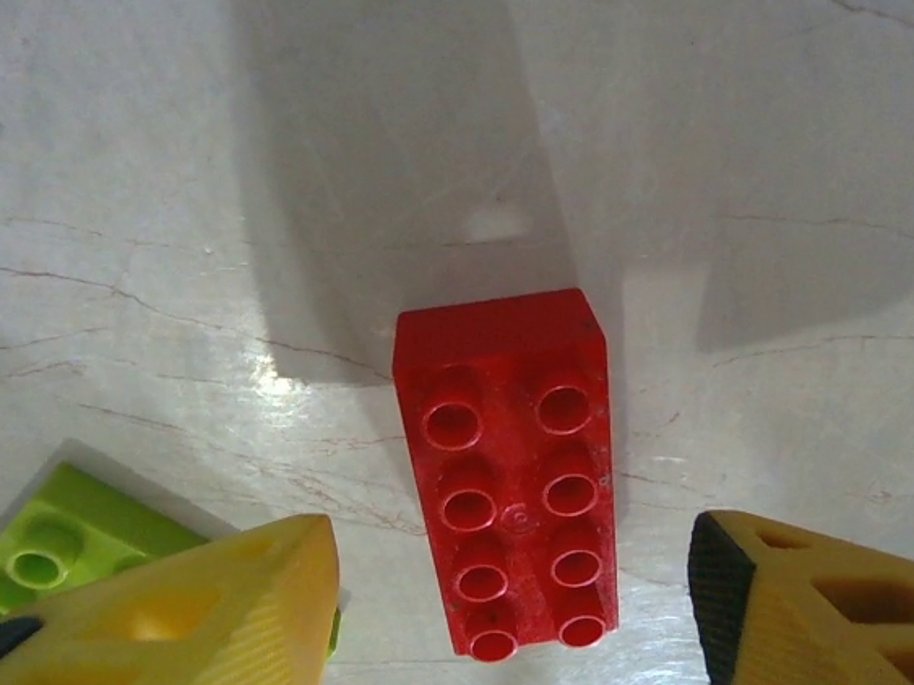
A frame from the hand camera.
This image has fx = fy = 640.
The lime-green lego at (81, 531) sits 11.0 cm from the camera.
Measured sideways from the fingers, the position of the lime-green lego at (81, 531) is 7.6 cm left.
